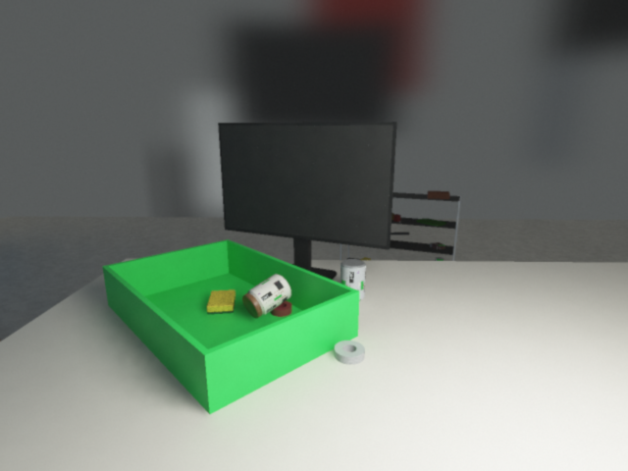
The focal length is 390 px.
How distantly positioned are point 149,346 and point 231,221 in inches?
23.18

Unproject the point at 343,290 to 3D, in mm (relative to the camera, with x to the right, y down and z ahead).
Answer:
(73, 135, 941)

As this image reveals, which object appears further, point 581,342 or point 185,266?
point 185,266

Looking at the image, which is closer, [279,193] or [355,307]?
[355,307]

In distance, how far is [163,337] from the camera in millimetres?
801

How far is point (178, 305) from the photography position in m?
1.107

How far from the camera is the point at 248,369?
2.396 feet

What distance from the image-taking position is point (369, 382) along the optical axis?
30.64 inches

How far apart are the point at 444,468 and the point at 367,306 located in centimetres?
54.9

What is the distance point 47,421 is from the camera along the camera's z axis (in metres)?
0.673

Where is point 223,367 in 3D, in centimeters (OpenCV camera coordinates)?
(-16.2, 23.5, 68.9)

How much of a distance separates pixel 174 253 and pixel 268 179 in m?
0.382

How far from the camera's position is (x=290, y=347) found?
0.797 m

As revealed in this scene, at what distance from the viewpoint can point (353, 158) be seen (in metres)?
1.148

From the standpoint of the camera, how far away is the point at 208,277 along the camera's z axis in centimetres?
130.6

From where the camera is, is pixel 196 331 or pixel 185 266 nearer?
pixel 196 331

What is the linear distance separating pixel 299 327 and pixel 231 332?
244mm
